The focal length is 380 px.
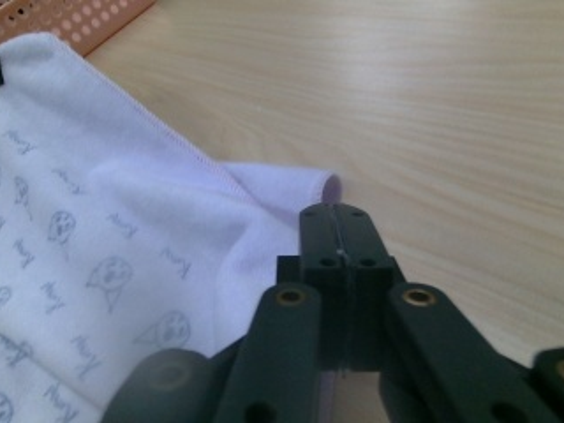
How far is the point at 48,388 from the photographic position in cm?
18.6

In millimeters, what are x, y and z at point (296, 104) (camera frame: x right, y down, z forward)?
(11, -75, 269)

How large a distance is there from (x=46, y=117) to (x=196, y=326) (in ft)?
0.626

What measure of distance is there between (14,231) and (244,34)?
0.254 meters

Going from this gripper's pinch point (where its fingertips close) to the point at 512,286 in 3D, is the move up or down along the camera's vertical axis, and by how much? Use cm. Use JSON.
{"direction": "down", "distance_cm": 2.3}

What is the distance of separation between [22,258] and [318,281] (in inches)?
8.33

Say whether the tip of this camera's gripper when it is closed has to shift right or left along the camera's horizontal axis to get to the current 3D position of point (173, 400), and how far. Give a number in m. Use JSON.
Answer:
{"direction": "left", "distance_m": 0.028}

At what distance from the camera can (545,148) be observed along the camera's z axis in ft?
0.590

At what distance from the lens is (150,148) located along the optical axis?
0.757 feet

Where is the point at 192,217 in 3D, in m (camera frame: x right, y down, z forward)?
(-0.044, 0.003, 0.191)

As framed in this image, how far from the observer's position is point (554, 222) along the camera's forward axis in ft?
0.515

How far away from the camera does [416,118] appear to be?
0.221 metres

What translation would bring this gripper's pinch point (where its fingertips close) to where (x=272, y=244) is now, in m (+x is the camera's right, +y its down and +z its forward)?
(-0.018, 0.008, 0.061)

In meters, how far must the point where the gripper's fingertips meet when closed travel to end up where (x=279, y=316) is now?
0.050

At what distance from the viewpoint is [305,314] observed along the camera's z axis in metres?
0.065

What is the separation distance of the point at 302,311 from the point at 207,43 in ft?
1.214

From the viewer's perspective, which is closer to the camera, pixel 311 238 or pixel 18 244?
pixel 311 238

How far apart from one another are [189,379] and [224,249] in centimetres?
12.8

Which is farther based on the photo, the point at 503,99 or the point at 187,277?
the point at 503,99

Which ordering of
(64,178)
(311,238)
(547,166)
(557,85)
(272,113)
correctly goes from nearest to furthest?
(311,238) < (547,166) < (557,85) < (64,178) < (272,113)

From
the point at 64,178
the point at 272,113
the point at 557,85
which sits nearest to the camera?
the point at 557,85

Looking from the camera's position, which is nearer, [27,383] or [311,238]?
[311,238]

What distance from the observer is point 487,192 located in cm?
17.6

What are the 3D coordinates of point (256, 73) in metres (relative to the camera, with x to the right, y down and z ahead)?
(-0.021, -0.112, 0.312)

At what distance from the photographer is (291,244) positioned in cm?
17.3

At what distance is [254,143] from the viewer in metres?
0.258

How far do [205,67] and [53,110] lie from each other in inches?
5.35
